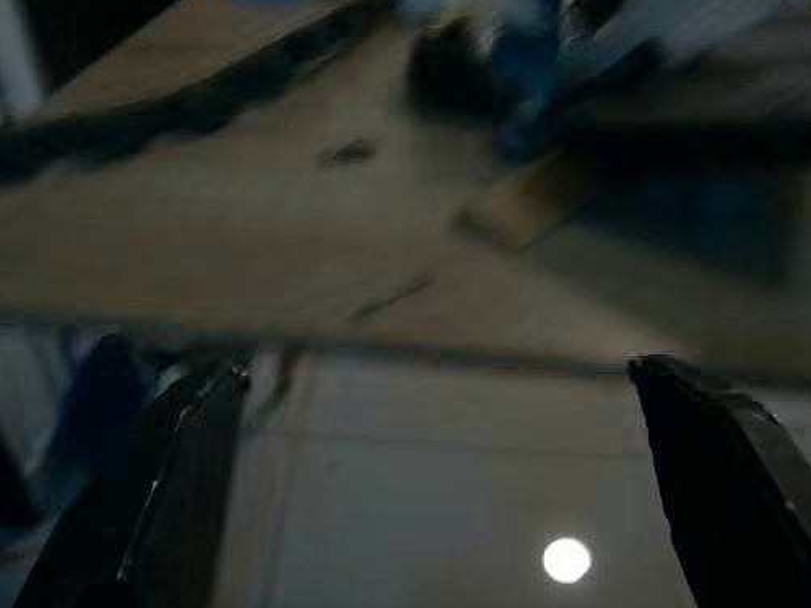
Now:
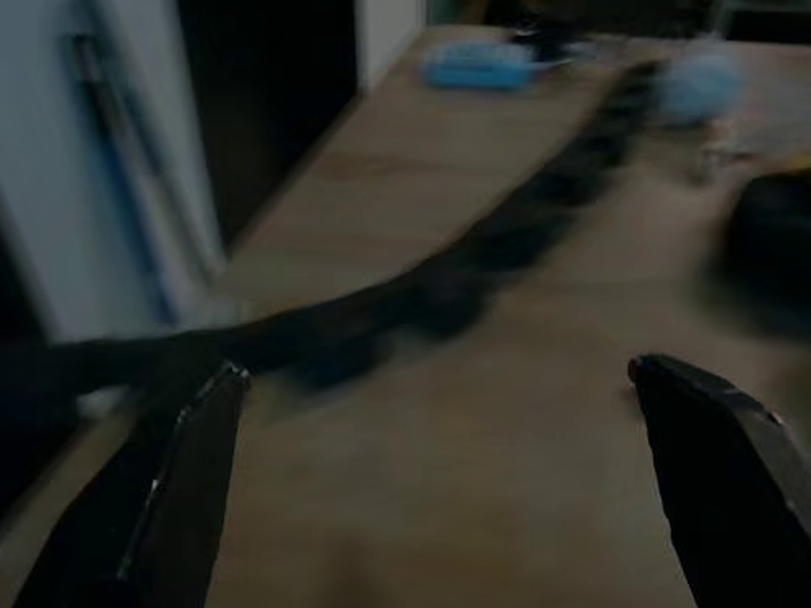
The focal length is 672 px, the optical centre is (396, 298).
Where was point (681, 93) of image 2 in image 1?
out of view
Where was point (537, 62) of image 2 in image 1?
out of view
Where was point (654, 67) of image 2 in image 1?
out of view
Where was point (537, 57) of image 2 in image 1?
out of view
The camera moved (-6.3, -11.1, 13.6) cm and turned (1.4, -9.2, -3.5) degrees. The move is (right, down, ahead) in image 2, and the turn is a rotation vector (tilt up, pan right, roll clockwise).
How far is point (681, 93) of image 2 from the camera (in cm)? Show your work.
Match in image 1: out of view, so can't triangulate
Depth: about 44.4 cm
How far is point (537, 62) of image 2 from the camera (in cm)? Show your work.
Match in image 1: out of view, so can't triangulate
Depth: about 53.0 cm
